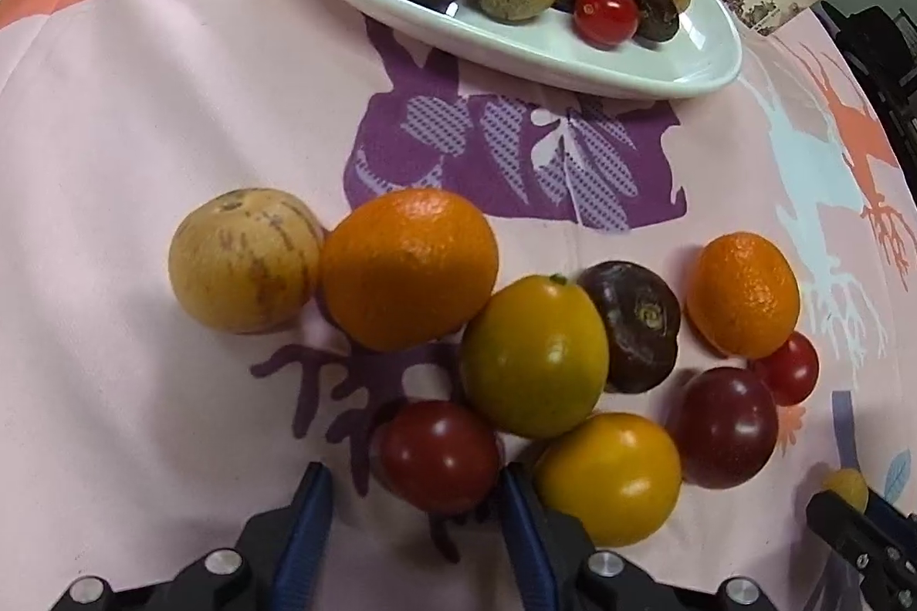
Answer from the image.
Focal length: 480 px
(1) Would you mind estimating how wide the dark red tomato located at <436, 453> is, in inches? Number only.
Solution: 1.2
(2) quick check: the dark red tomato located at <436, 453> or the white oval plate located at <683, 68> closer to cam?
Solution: dark red tomato
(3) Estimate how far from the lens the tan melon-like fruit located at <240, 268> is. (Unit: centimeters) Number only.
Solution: 10.1
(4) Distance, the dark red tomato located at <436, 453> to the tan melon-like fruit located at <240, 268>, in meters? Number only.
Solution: 0.062
